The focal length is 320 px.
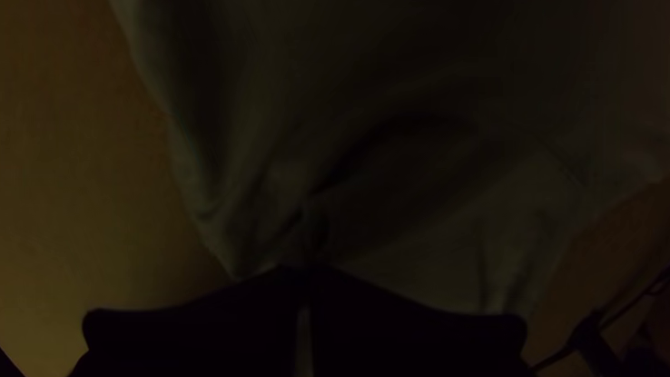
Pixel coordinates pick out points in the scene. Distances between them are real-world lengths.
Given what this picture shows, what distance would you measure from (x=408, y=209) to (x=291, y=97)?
58 mm

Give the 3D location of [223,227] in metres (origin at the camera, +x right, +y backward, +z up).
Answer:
(-0.039, -0.106, -0.014)

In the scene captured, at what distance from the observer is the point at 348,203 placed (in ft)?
0.36

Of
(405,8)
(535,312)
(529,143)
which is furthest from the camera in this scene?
(535,312)

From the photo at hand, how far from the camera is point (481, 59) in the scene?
98 mm

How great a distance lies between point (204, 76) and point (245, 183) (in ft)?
0.12

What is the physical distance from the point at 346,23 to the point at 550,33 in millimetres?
102

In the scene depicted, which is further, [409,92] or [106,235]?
[106,235]

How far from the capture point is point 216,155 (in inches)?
3.79

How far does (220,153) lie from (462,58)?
8.9 cm

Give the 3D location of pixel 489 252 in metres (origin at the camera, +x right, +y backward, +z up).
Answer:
(0.073, -0.132, -0.030)

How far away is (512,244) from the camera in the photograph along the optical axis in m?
0.13

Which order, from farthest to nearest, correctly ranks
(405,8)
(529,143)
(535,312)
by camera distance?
(535,312) → (529,143) → (405,8)

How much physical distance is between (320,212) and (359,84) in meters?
0.04

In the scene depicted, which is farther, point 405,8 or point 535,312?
point 535,312

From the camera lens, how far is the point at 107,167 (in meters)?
0.11

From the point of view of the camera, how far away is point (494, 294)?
0.14 metres

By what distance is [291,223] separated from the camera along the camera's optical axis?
0.11 metres

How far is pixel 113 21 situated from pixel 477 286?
200 mm

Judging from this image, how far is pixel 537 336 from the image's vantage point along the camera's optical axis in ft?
0.64

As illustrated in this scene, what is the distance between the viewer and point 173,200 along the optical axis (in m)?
0.12

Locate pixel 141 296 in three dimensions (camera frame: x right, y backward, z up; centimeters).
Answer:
(-10.0, -13.5, -5.8)
